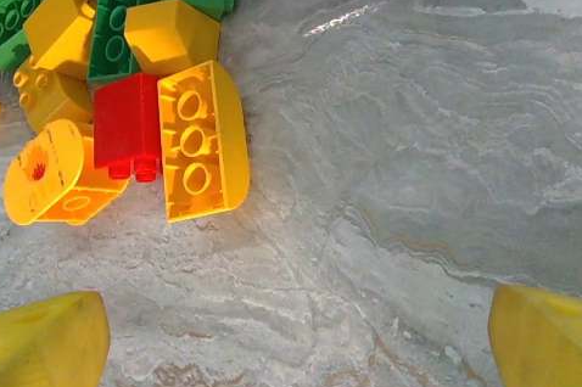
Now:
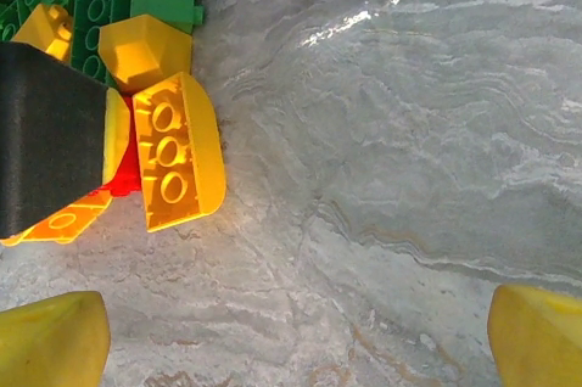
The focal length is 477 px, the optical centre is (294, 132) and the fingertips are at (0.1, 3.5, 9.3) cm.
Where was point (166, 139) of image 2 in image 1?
[191, 128]
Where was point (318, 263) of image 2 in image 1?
[342, 266]
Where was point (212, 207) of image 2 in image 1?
[236, 202]
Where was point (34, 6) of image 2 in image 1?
out of view
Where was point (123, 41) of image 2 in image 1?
[151, 25]
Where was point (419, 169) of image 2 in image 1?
[454, 179]
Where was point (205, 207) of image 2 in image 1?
[229, 202]
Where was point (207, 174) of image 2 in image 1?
[232, 168]
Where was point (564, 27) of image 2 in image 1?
out of view
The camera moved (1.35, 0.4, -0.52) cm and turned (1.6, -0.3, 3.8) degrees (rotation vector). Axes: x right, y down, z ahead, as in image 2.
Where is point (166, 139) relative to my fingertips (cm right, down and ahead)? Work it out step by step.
In image 1: (191, 128)
Lens distortion: small
Corrected for the turn = (191, 128) rotated by (-1.6, 0.3, -3.8) degrees = (194, 148)
Disparity in x = 194 - 166 = 28 px
Pixels from centre = 194 - 294 = -100 px
Depth = (focal length × move right - pixels from centre × move ahead) / disparity = (477 × 1.35 - (-100) × (-0.52)) / 28 = (643.95 - 52) / 28 = 591.95 / 28 = 21.1 cm
Right of the camera = (x - centre x) × depth / focal length = (166 - 294) × 21.1 / 477 = -5.7 cm
Down from the camera = (y - centre y) × depth / focal length = (139 - 132) × 21.1 / 477 = 0.3 cm
Offset = (right, down, depth) - fingertips = (-5.7, 0.3, 21.1) - (0.1, 3.5, 9.3) = (-5.8, -3.2, 11.8) cm
Is that point where the fingertips would close? no
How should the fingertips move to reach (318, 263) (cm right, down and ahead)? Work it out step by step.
In image 1: (342, 266)
Lens distortion: small
Corrected for the turn = (342, 266) rotated by (-1.6, 0.3, -3.8) degrees = (354, 277)
Disparity in x = 354 - 318 = 36 px
Pixels from centre = 354 - 294 = 60 px
Depth = (focal length × move right - pixels from centre × move ahead) / disparity = (477 × 1.35 - 60 × (-0.52)) / 36 = (643.95 - (-31.2)) / 36 = 675.15 / 36 = 18.8 cm
Right of the camera = (x - centre x) × depth / focal length = (318 - 294) × 18.8 / 477 = 0.9 cm
Down from the camera = (y - centre y) × depth / focal length = (263 - 132) × 18.8 / 477 = 5.2 cm
Offset = (right, down, depth) - fingertips = (0.9, 5.2, 18.8) - (0.1, 3.5, 9.3) = (0.8, 1.7, 9.5) cm
Is that point where the fingertips would close? no
